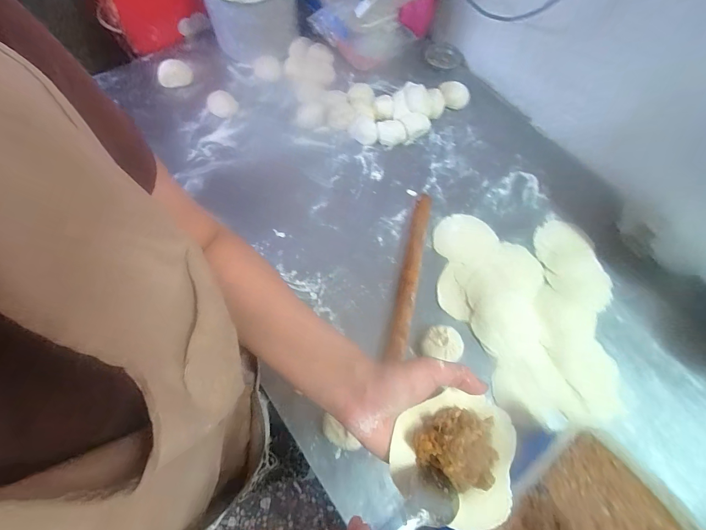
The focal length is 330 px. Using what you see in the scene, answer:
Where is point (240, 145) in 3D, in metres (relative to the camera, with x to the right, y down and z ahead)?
(-0.244, -0.260, 0.727)

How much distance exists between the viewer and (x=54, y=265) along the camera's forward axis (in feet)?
0.53

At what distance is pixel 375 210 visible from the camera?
2.183 feet

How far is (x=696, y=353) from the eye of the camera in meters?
0.56

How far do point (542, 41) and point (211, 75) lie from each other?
72.5cm

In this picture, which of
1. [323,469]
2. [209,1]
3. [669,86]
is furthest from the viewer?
[209,1]

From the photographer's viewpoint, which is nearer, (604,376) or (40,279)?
(40,279)

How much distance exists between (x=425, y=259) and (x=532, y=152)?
35.8 centimetres

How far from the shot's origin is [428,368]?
0.27 meters

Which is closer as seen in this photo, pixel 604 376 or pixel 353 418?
pixel 353 418

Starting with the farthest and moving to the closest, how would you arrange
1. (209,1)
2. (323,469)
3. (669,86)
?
(209,1), (669,86), (323,469)

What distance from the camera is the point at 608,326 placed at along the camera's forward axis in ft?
1.90

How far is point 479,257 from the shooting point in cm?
61.6

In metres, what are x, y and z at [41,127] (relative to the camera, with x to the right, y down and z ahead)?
(-0.140, -0.062, 0.150)

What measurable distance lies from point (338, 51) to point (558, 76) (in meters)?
0.48

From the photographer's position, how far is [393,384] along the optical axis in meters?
0.26

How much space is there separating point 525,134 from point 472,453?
719 millimetres

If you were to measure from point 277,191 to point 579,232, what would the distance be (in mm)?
597

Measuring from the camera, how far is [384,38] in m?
0.73

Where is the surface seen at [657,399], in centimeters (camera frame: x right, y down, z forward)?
(48.2, 21.3, 53.0)

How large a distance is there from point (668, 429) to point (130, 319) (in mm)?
726

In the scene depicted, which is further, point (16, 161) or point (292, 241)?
point (292, 241)

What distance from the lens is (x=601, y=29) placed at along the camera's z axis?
1.868 ft
